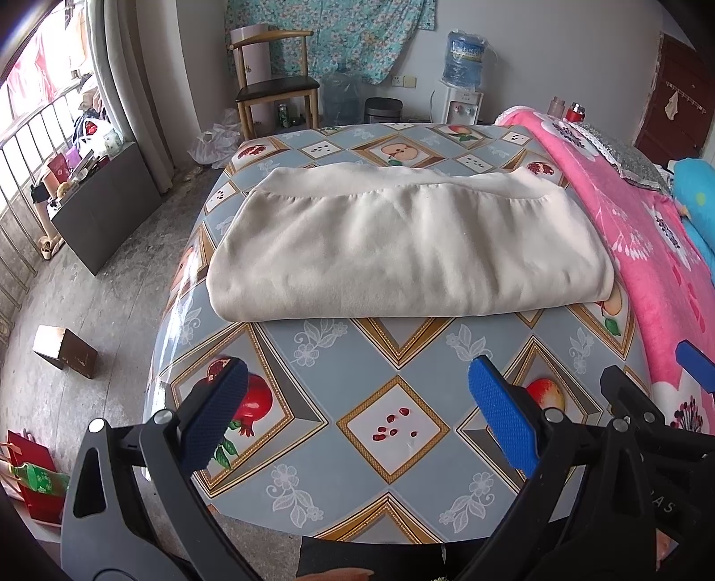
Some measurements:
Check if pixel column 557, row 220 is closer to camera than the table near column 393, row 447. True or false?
false
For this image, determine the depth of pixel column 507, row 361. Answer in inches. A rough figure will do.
9 in
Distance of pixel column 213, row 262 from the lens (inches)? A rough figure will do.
10 in
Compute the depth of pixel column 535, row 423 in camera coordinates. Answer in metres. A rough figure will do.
0.06 m
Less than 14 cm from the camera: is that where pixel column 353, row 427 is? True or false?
false
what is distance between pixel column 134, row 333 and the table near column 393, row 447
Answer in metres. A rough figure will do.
1.00 m
